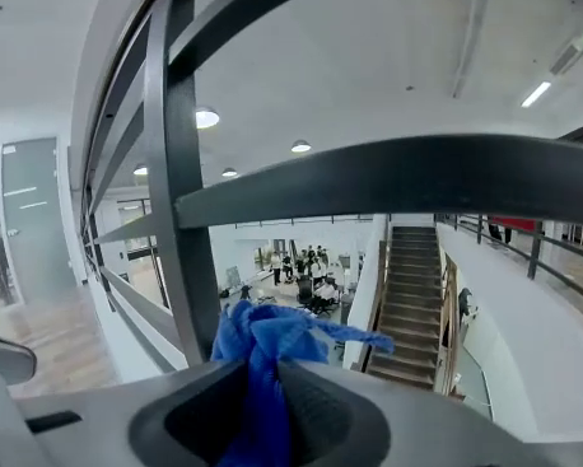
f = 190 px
Going by depth from the camera, is pixel x=391, y=104 the nearer one relative to the staircase seen at x=411, y=314?
=> No.
Going by depth from the camera, is pixel x=337, y=152 the nearer one relative to pixel x=341, y=113?
=> Yes.
Going by depth from the camera, is pixel x=353, y=94 the nearer one relative to pixel x=362, y=349?
=> No.
